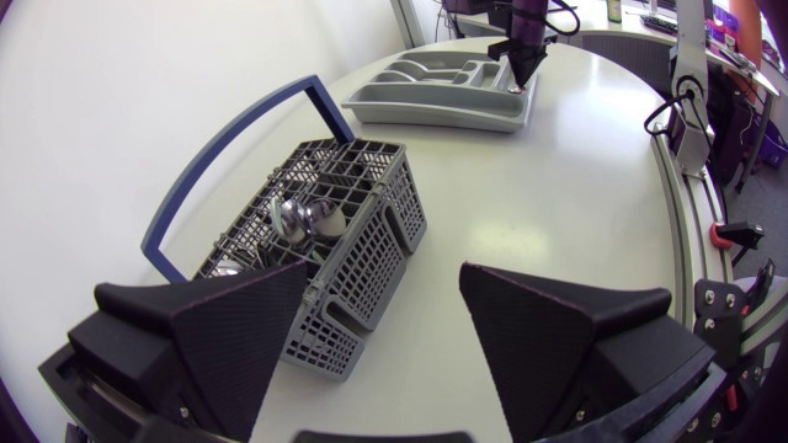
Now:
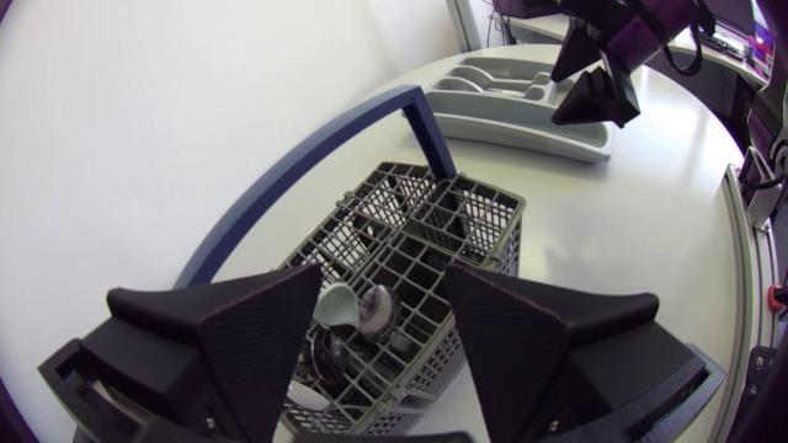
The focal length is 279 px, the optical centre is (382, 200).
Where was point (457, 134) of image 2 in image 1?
[390, 120]
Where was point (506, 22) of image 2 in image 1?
[454, 19]
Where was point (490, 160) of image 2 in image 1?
[418, 138]
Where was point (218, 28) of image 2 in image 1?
[182, 37]
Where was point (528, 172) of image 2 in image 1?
[450, 145]
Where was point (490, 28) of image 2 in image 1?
[438, 26]
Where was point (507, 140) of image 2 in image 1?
[433, 120]
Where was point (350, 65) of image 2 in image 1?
[301, 66]
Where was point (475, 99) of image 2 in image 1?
[407, 87]
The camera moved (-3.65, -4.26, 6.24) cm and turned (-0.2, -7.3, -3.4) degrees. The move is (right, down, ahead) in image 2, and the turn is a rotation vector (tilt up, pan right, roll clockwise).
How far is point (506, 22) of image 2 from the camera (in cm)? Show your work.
In image 1: (454, 19)
Lens distortion: too large to triangulate
Depth by eye ≈ 103.7 cm
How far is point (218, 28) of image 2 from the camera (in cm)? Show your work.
In image 1: (182, 37)
Lens distortion: too large to triangulate
Depth by eye ≈ 45.2 cm
